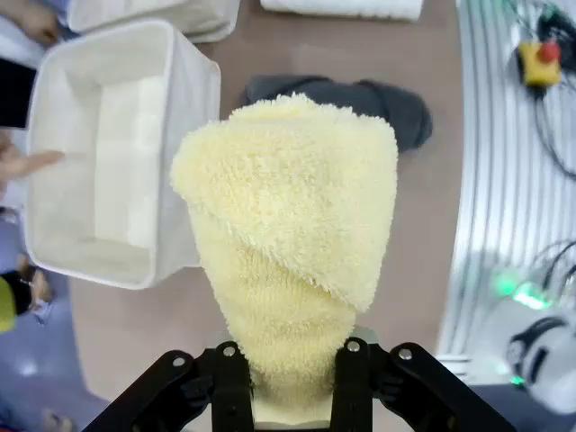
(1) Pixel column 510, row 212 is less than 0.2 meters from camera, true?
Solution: no
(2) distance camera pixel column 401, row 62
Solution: 37.6 centimeters
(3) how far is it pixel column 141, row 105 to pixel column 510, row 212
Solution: 64.0 centimeters
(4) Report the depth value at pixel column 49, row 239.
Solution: 36.2 centimeters
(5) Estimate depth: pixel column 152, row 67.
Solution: 39.3 centimeters
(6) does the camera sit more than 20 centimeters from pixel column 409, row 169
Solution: yes
